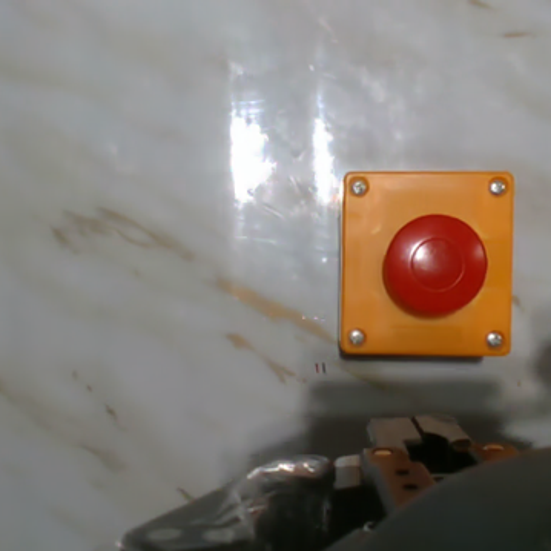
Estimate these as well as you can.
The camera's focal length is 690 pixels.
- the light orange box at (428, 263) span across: 7.2cm
